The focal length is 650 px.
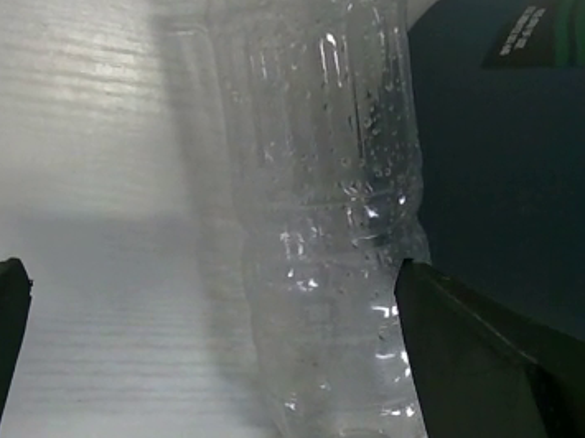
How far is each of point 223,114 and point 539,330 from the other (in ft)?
0.455

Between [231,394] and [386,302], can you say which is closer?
[386,302]

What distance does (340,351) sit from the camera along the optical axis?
207 millimetres

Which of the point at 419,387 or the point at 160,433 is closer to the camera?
the point at 419,387

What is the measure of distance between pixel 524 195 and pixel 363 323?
0.061 meters

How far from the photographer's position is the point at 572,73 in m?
0.175

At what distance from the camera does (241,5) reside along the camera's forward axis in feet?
0.638

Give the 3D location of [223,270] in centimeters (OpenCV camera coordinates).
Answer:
(-2.6, 1.9, 23.5)

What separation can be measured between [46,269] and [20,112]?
0.051 metres

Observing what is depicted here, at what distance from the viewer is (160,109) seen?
213 millimetres

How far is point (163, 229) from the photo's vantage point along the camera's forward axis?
8.71 inches

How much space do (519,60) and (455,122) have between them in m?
0.028

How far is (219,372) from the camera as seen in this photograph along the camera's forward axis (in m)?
0.242

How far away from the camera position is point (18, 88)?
19.0 cm

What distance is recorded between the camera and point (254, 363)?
0.249 meters

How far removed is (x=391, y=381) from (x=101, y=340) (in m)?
0.097

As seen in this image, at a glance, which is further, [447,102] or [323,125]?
[447,102]

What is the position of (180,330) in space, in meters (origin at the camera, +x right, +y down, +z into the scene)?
(-0.041, 0.040, 0.231)

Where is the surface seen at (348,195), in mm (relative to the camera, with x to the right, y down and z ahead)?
(17, -7, 198)

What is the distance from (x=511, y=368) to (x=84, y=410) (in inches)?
6.69

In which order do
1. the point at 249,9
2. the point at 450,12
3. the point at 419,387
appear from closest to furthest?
the point at 419,387
the point at 249,9
the point at 450,12

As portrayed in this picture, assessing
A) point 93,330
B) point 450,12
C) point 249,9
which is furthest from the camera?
point 450,12

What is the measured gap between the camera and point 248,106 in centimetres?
20.2
